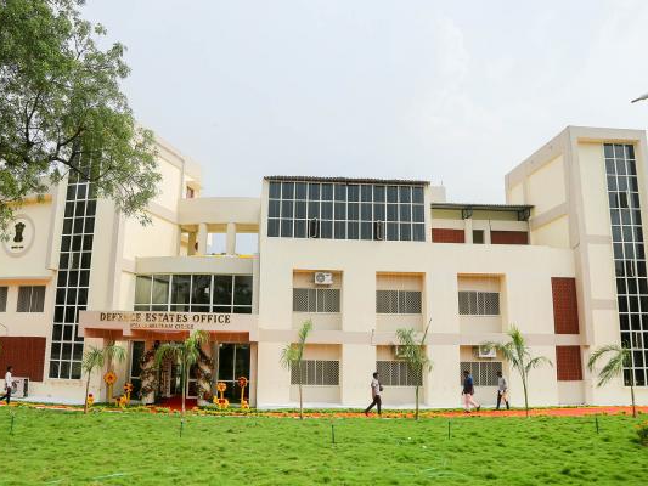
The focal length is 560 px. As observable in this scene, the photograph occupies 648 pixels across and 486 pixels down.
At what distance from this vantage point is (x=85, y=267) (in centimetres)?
2625

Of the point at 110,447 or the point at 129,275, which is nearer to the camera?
the point at 110,447

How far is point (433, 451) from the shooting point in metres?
13.3

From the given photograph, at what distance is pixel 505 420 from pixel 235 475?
1098 centimetres

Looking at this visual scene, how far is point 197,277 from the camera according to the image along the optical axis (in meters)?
26.1

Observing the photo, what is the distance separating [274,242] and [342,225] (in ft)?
12.2

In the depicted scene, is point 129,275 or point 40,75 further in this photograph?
point 129,275

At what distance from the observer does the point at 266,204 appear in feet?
87.3

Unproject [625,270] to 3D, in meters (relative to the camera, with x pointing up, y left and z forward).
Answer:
(-1.29, -14.18, 27.24)

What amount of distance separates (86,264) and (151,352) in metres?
5.78

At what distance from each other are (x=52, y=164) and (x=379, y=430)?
42.1 feet

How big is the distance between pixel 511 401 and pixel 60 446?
1862 centimetres

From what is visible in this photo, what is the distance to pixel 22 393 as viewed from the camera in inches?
981

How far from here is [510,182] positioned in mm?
34837

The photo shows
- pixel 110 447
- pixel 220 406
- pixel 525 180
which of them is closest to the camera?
pixel 110 447

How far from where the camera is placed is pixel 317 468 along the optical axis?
11.4 metres

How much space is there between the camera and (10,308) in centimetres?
2732

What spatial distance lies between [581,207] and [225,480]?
75.4 feet

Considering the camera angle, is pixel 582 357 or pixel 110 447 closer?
pixel 110 447

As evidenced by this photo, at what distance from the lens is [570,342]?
26136 mm

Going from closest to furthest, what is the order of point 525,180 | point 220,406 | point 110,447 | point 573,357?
1. point 110,447
2. point 220,406
3. point 573,357
4. point 525,180

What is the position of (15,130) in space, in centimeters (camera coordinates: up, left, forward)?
(322, 886, 1582)

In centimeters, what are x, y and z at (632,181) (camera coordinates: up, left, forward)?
(301, -1510, 2834)
